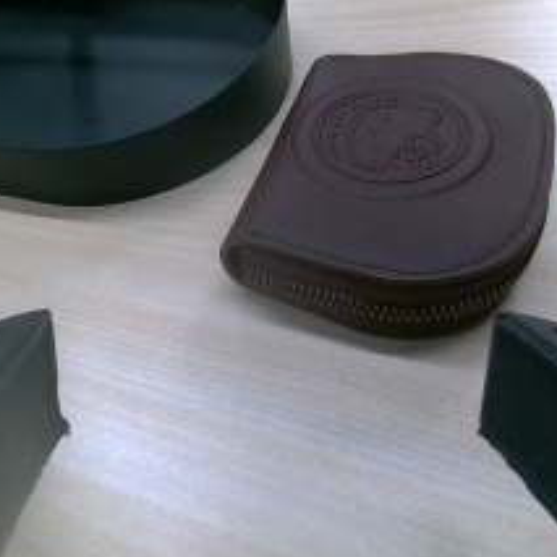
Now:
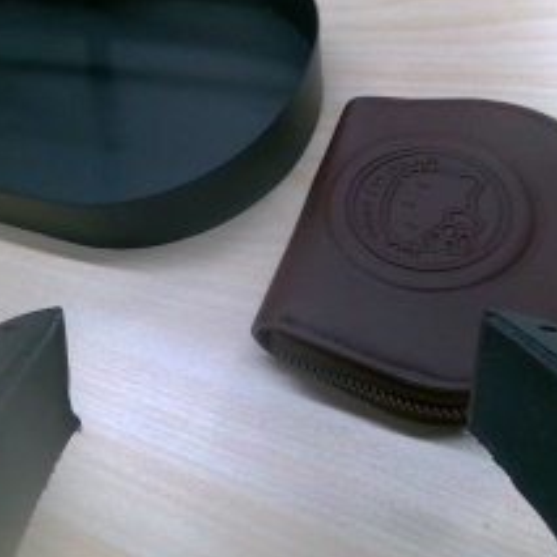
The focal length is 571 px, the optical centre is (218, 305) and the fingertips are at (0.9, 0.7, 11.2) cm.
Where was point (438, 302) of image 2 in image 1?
[402, 208]
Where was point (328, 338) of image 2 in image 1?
[295, 246]
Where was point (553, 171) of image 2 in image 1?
[508, 101]
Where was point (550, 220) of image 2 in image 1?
[507, 139]
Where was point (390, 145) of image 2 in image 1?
[354, 88]
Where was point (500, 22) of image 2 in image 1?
[456, 9]
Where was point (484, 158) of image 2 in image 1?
[442, 94]
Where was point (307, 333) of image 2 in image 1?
[275, 243]
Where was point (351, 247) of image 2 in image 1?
[318, 169]
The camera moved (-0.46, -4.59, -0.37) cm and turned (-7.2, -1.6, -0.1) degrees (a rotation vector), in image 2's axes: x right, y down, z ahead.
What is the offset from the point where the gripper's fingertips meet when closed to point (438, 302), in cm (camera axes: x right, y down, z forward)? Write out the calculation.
Same point in image 1: (402, 208)
Lens distortion: small
Without the rotation = (402, 208) rotated by (7.2, 1.6, 0.1) degrees = (426, 131)
Disparity in y = 131 - 302 = -171 px
Pixels from centre = 131 - 305 = -174 px
Depth = (focal length * move down - pixels from centre * move ahead) / disparity = (571 * (-4.59) - (-174) * (-0.37)) / (-171) = (-2620.89 - 64.38) / (-171) = -2685.27 / (-171) = 15.7 cm
Right of the camera = (x - centre x) * depth / focal length = (438 - 218) * 15.7 / 571 = 6.0 cm
Down from the camera = (y - centre y) * depth / focal length = (302 - 305) * 15.7 / 571 = -0.1 cm
Offset = (right, down, depth) - fingertips = (6.0, -0.1, 15.7) - (0.9, 0.7, 11.2) = (5.1, -0.8, 4.5) cm
Between the fingers? no
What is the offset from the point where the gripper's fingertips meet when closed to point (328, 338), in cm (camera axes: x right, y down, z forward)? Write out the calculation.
Same point in image 1: (295, 246)
Lens distortion: small
Without the rotation = (295, 246) rotated by (7.2, 1.6, 0.1) degrees = (313, 172)
Disparity in y = 172 - 338 = -166 px
Pixels from centre = 172 - 305 = -133 px
Depth = (focal length * move down - pixels from centre * move ahead) / disparity = (571 * (-4.59) - (-133) * (-0.37)) / (-166) = (-2620.89 - 49.21) / (-166) = -2670.1 / (-166) = 16.1 cm
Right of the camera = (x - centre x) * depth / focal length = (328 - 218) * 16.1 / 571 = 3.1 cm
Down from the camera = (y - centre y) * depth / focal length = (338 - 305) * 16.1 / 571 = 0.9 cm
Offset = (right, down, depth) - fingertips = (3.1, 0.9, 16.1) - (0.9, 0.7, 11.2) = (2.2, 0.2, 4.9) cm
Between the fingers? no
